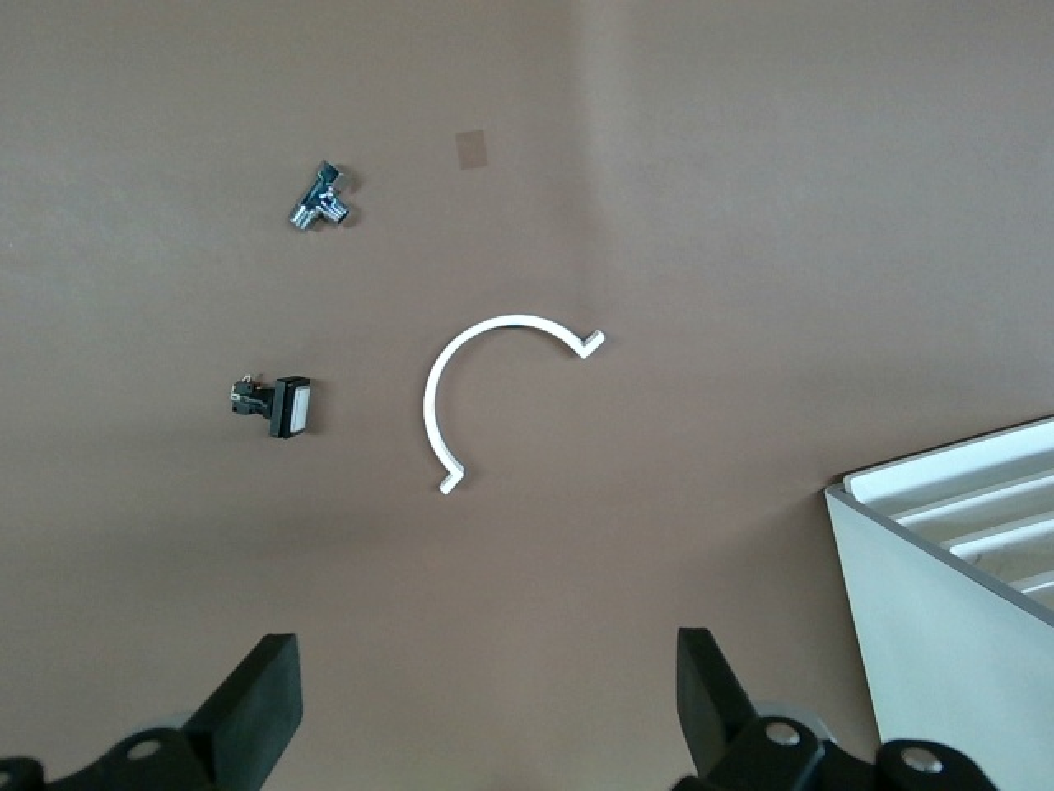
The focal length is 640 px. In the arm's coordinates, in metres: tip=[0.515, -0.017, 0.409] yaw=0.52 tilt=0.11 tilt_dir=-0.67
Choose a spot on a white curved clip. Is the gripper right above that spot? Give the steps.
White curved clip: pixel (583, 346)
Where the gripper would land: (501, 385)
Gap right in the picture ≈ 0.073 m
Gap up in the picture ≈ 0.034 m
Picture right, in the arm's axes = (cos(yaw), sin(yaw)) = (cos(0.52), sin(0.52)) = (0.868, 0.497)
Picture up, in the arm's axes = (-sin(yaw), cos(yaw)) = (-0.497, 0.868)
Move = gap right × picture right + gap up × picture up = 0.073 × (0.868, 0.497) + 0.034 × (-0.497, 0.868) = (0.046, 0.066) m
New position = tip + move = (0.515, -0.017) + (0.046, 0.066) = (0.561, 0.049) m
Distance to move = √(0.046² + 0.066²) = 0.080 m
Lined up (within 0.02 m)? 0.080 ≥ 0.02, so no
